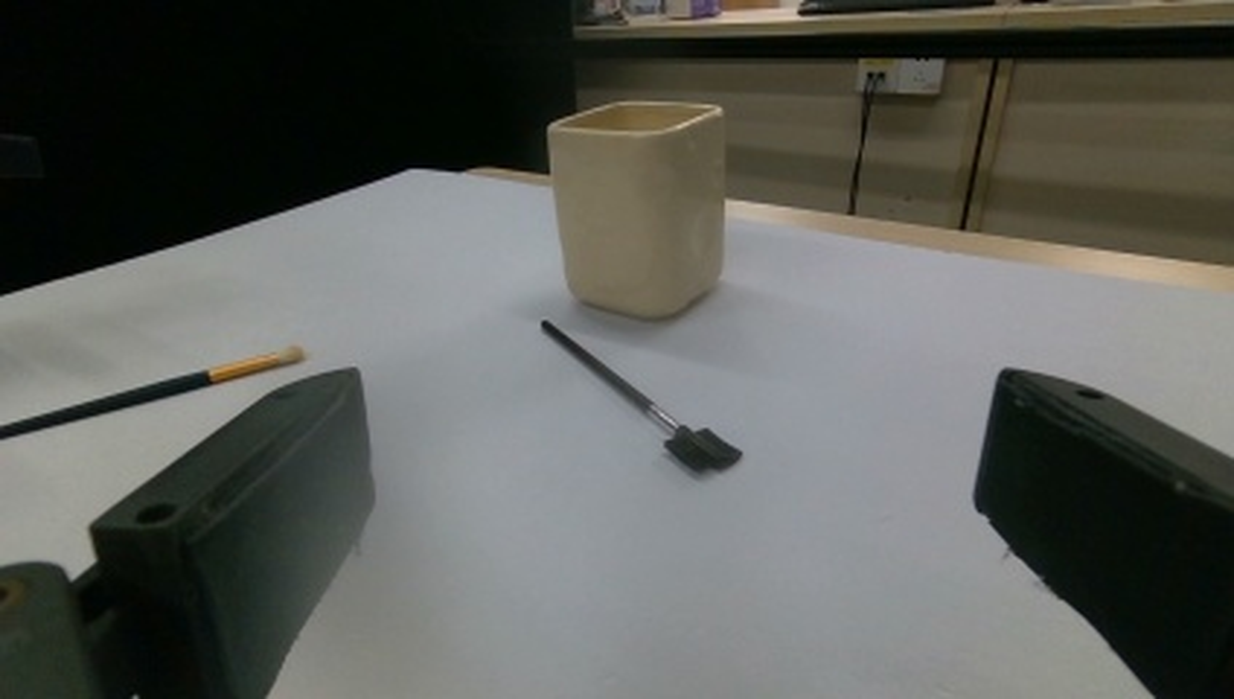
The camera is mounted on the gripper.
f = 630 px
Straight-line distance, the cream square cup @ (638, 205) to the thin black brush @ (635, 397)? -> approximately 10.3 cm
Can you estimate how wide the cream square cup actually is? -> approximately 9.8 cm
